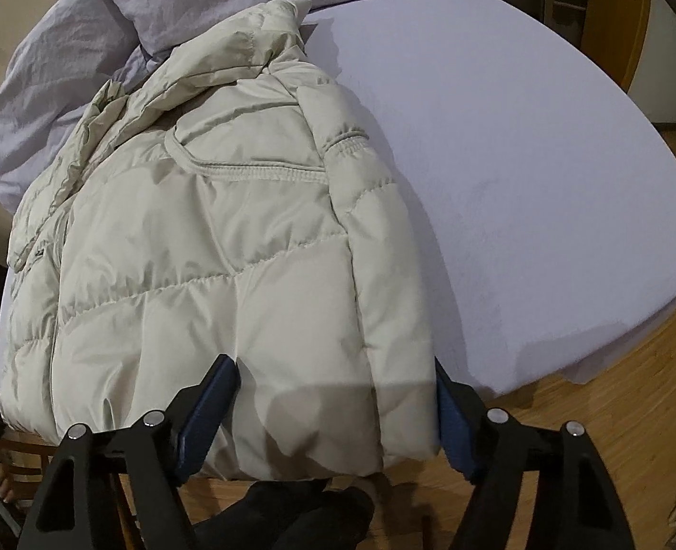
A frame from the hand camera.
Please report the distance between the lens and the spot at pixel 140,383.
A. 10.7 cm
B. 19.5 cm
A. 10.7 cm
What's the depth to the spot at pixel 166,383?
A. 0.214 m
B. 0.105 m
B. 0.105 m
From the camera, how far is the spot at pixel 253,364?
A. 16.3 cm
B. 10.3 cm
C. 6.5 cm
B. 10.3 cm
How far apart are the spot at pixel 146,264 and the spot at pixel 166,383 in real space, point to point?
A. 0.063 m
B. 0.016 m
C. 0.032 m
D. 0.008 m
A. 0.063 m
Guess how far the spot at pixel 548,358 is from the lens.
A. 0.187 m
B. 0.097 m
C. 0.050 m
B. 0.097 m
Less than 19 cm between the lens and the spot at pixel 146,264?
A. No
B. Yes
B. Yes
